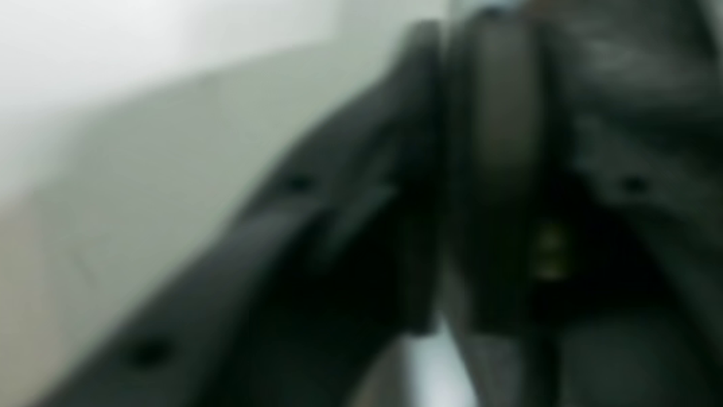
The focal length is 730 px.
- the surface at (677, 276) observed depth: 70 millimetres.
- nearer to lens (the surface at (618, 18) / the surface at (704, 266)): The surface at (704, 266).
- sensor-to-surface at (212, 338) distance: 67 millimetres.
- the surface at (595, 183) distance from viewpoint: 83 millimetres.
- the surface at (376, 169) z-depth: 88 millimetres.
